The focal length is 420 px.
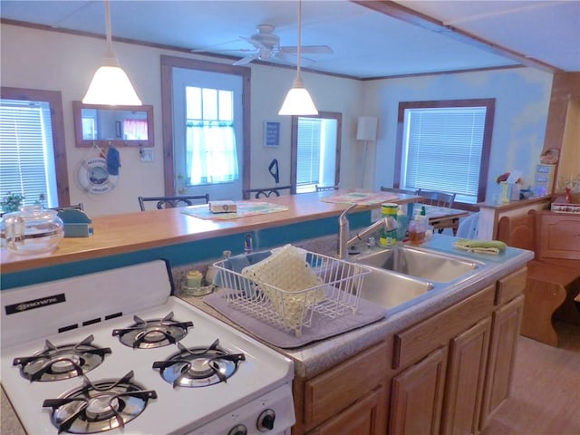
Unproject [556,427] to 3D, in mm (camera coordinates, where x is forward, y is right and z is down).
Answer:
(2213, 1406, 1106)

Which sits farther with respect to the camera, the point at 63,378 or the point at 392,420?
the point at 392,420

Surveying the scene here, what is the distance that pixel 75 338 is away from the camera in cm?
121

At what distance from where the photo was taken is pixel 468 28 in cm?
249

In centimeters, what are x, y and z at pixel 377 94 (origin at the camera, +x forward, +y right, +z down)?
(578, 120, -169)

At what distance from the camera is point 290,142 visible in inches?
202

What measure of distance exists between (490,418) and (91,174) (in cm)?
339

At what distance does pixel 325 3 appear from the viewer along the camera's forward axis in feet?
8.30

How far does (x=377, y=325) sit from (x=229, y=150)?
3.57 metres

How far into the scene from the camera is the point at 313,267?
1.78 m

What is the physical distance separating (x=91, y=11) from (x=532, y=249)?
3.85 metres

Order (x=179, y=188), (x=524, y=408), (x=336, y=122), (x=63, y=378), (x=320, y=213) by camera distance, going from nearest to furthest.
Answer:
(x=63, y=378)
(x=320, y=213)
(x=524, y=408)
(x=179, y=188)
(x=336, y=122)

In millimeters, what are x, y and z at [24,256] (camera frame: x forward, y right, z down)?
(1166, -736, 109)

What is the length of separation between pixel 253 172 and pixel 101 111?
67.8 inches

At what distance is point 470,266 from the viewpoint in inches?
76.0

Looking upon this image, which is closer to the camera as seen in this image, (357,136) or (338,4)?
(338,4)

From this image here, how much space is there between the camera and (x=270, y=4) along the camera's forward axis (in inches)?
103

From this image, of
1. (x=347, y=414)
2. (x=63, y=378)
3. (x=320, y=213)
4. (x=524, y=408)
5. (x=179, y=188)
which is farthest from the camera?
(x=179, y=188)

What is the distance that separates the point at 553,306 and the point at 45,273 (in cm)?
311

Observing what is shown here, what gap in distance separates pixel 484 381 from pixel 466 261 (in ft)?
1.91

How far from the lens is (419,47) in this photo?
372cm

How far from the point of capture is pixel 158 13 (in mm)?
2859

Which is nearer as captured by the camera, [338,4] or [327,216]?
[327,216]
